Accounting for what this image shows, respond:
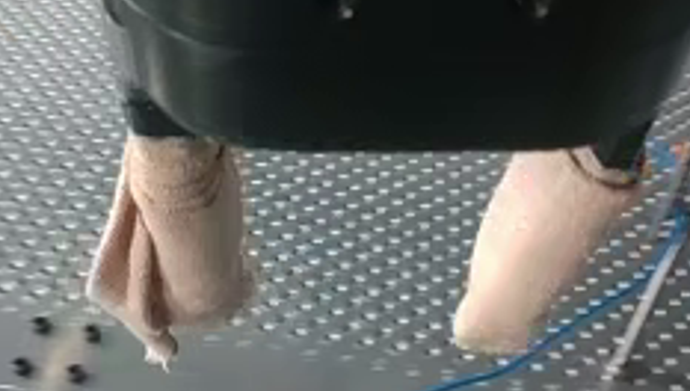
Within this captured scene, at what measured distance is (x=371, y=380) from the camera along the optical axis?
0.51 metres

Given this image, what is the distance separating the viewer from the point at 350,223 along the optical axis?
2.005 feet

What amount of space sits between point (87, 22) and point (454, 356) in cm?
44.8

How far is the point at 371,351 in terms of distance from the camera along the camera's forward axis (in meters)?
0.53

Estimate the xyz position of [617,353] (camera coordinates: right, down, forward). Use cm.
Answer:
(15.8, 9.2, 52.4)

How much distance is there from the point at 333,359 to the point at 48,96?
0.33 metres

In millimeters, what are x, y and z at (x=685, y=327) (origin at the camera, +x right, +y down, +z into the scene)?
(211, 82, 565)

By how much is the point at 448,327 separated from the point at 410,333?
25mm

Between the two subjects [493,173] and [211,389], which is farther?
[493,173]

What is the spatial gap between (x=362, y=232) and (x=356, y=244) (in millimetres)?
12

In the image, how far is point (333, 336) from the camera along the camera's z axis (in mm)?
533

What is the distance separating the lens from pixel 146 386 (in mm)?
491

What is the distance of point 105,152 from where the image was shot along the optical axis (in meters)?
0.64

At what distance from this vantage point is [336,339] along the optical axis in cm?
53.2

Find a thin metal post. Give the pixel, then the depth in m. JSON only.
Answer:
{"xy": [647, 303], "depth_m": 0.496}

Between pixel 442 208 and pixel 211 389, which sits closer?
pixel 211 389

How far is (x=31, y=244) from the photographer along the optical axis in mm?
567

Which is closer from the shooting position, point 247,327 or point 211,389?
point 211,389
